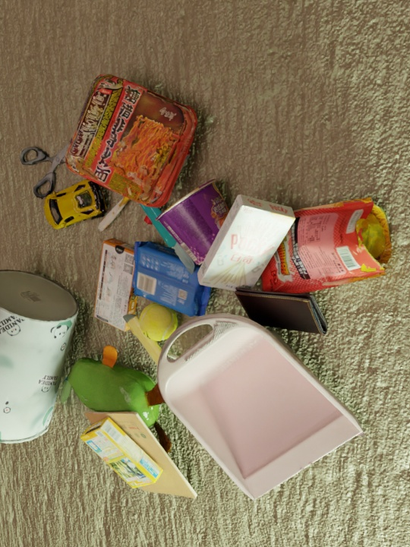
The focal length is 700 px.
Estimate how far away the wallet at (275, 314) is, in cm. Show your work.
Opposite edges: (235, 291), (326, 332)
Physical size across the line of sight: about 14.9 cm
Apparent size = sqrt((326 - 235)^2 + (332 - 291)^2) = 100 px
Distance from the camera = focal length * physical size / apparent size = 700 * 14.9 / 100 = 104.3 cm
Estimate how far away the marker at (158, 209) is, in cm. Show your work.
Opposite edges: (187, 154), (153, 225)
Physical size across the line of sight: about 12.9 cm
Apparent size = sqrt((187 - 153)^2 + (225 - 154)^2) = 79 px
Distance from the camera = focal length * physical size / apparent size = 700 * 12.9 / 79 = 114.3 cm
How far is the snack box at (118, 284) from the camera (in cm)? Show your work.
Opposite edges: (121, 241), (113, 327)
Physical size across the line of sight: about 15.2 cm
Apparent size = sqrt((121 - 113)^2 + (327 - 241)^2) = 86 px
Distance from the camera = focal length * physical size / apparent size = 700 * 15.2 / 86 = 123.7 cm
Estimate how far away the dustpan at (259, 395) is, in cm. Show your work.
Opposite edges: (184, 323), (309, 466)
Physical size across the line of sight: about 28.4 cm
Apparent size = sqrt((309 - 184)^2 + (466 - 323)^2) = 190 px
Distance from the camera = focal length * physical size / apparent size = 700 * 28.4 / 190 = 104.6 cm
